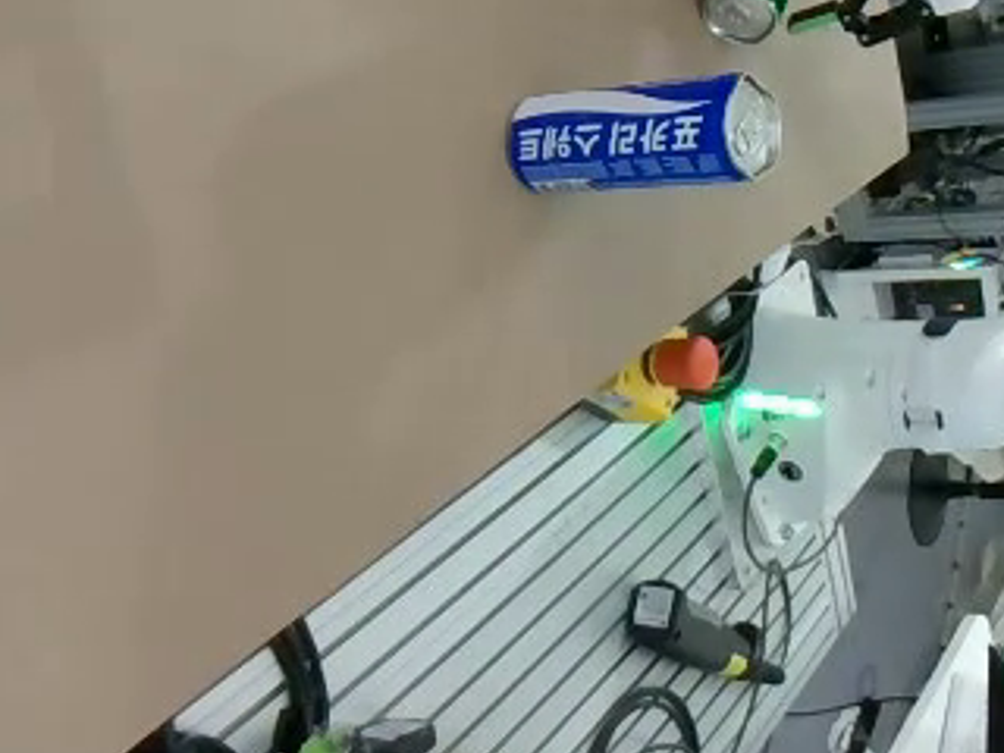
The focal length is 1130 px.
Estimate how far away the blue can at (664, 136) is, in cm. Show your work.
Physical size ≈ 14.1 cm
Edges: (506, 156), (780, 123)
Apparent size = √((780 - 506)² + (156 - 123)²) = 276 px
Depth = focal length × physical size / apparent size = 1130 × 14.1 / 276 = 57.7 cm
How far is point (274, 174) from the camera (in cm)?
44.6
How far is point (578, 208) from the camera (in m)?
0.625
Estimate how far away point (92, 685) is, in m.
0.383
